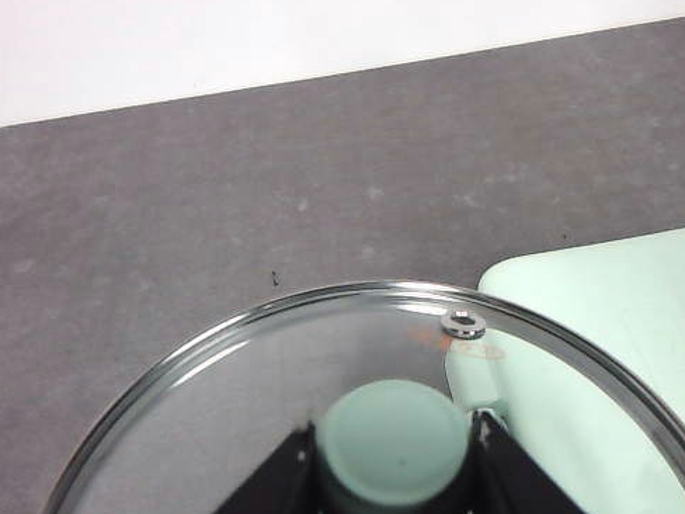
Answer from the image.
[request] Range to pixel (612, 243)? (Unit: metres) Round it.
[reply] 0.37 m
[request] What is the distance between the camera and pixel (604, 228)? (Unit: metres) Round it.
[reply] 0.50 m
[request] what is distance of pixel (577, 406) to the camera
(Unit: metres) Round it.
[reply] 0.17 m
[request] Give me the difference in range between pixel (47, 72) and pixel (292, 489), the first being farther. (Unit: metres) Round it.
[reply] 0.58 m
